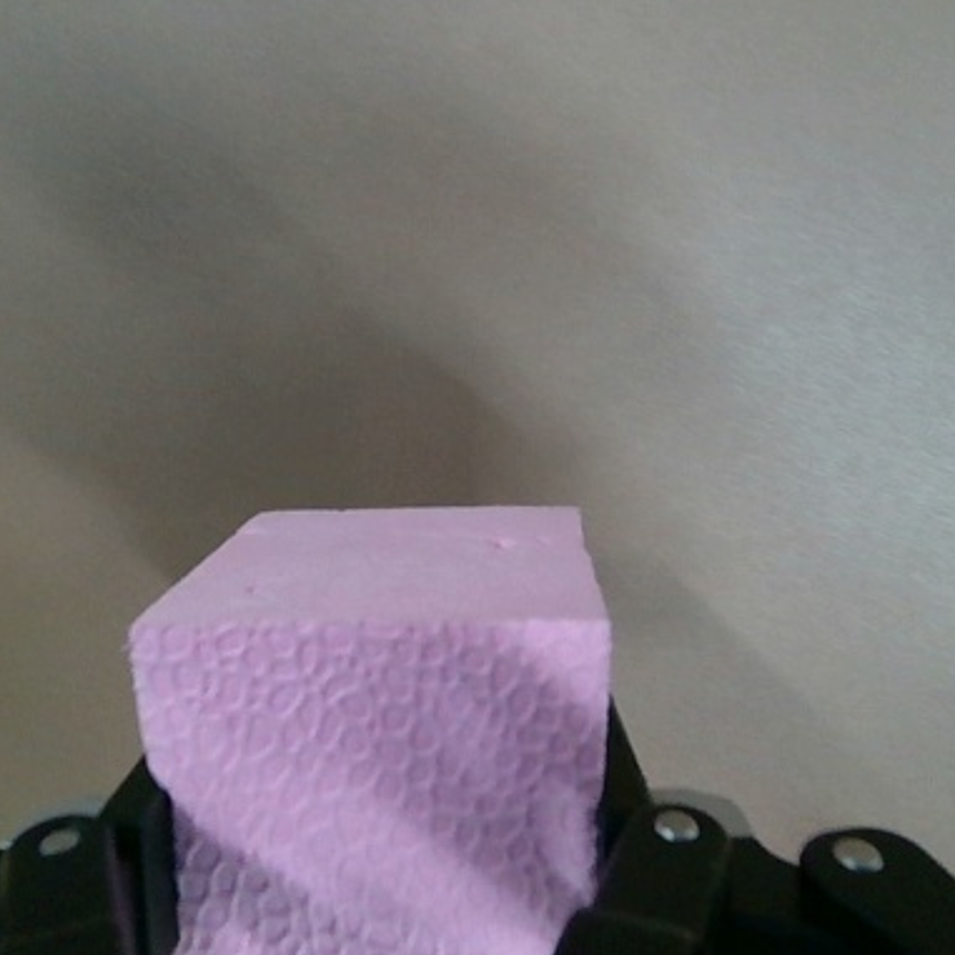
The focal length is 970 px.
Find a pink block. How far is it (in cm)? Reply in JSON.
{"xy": [374, 688], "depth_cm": 11.6}
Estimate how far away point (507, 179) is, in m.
0.214
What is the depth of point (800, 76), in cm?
20.3
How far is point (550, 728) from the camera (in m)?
0.116
